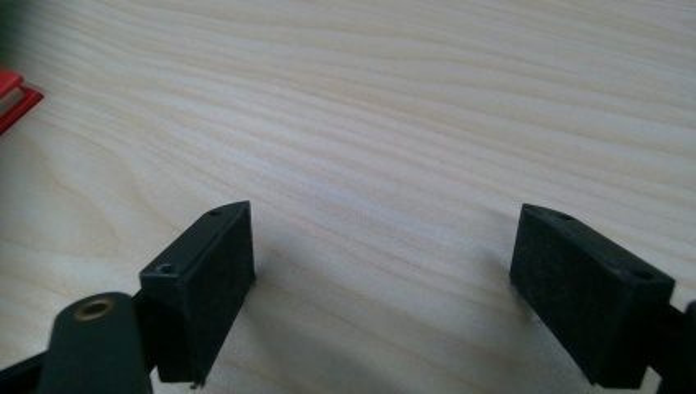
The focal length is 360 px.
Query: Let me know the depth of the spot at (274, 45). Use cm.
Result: 15.3 cm
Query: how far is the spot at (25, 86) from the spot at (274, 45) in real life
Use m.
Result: 0.100 m
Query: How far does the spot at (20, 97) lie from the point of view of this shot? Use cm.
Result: 13.3 cm
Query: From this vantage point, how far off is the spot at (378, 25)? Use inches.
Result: 6.3 in
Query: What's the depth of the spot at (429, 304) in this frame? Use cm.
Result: 9.8 cm
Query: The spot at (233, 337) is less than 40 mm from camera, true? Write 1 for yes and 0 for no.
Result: 0
